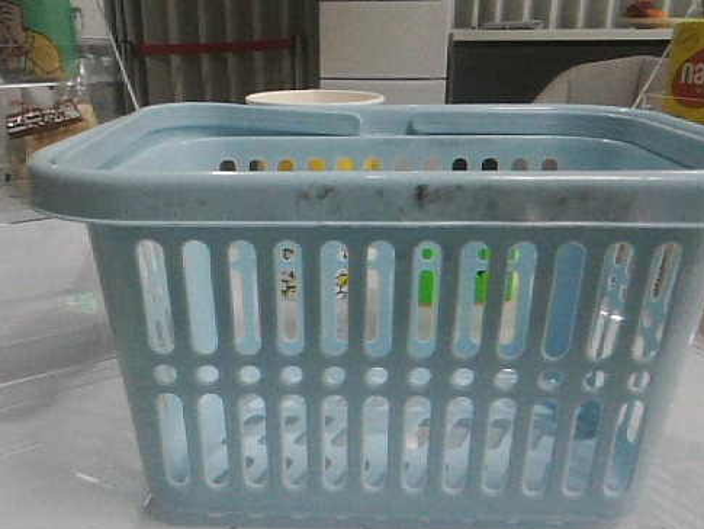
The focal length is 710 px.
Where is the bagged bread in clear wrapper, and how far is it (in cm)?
(32, 125), 54.5 cm
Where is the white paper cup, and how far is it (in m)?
(279, 96), 0.668 m
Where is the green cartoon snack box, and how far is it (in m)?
(34, 41), 0.586 m
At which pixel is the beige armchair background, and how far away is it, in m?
(629, 82), 1.630 m
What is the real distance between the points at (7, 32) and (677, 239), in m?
0.550
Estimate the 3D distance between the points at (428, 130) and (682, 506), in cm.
27.0
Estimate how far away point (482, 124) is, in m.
0.460
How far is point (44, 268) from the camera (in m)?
0.748
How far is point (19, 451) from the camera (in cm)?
42.9
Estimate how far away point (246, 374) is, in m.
0.321
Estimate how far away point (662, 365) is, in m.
0.313
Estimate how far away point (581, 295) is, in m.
0.296
